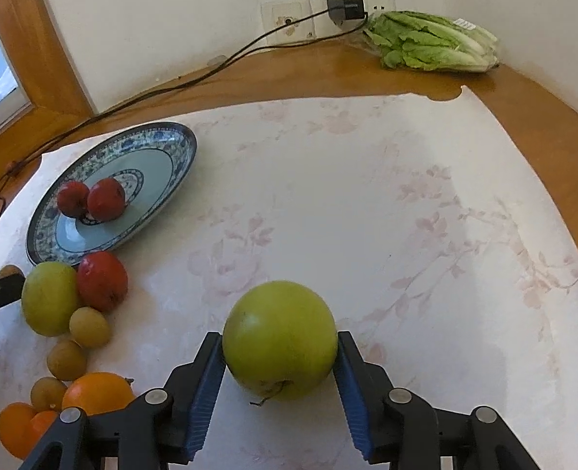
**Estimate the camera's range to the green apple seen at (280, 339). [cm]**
9.0

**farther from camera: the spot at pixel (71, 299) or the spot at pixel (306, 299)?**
spot at pixel (71, 299)

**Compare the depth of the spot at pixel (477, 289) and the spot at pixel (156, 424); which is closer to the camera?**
spot at pixel (156, 424)

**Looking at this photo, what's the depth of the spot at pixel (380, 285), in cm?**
14.3

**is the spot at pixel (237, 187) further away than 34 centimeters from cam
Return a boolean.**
False

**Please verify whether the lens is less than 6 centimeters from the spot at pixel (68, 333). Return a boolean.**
False

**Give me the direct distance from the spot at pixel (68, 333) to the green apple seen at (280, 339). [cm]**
14.8

